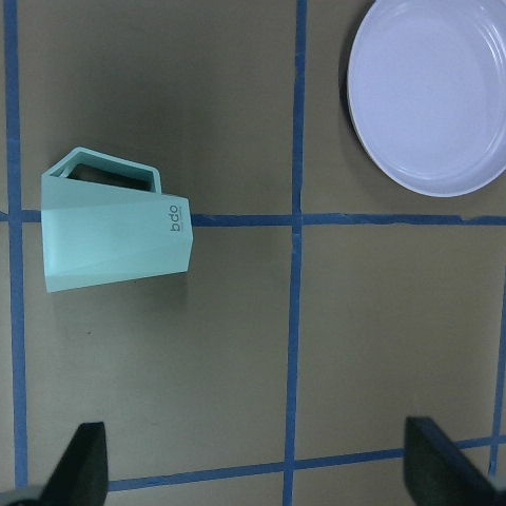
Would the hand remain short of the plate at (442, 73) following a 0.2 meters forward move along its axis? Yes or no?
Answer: yes
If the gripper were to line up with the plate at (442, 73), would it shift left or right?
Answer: For the plate at (442, 73), it's right.
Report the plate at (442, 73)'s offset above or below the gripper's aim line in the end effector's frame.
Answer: Shift 0.194 meters up.
